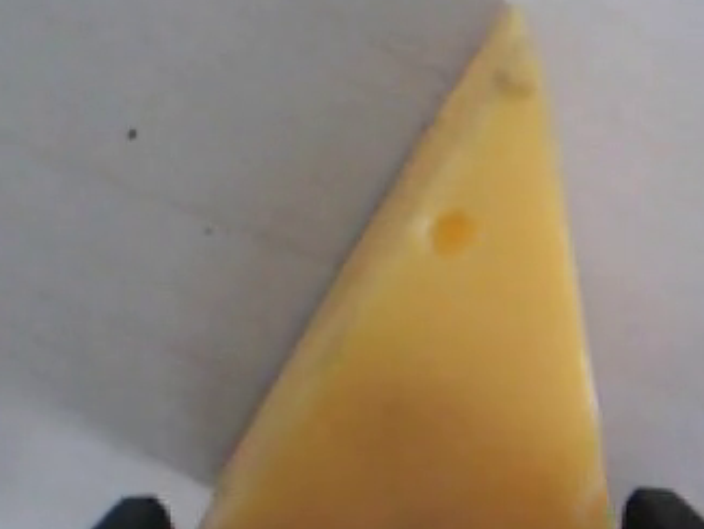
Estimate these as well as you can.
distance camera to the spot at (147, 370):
0.129 meters.
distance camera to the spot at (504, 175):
0.106 meters.
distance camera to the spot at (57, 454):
0.133 meters.
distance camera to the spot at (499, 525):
0.097 meters.
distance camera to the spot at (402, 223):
0.106 meters.
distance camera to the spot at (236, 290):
0.125 meters.
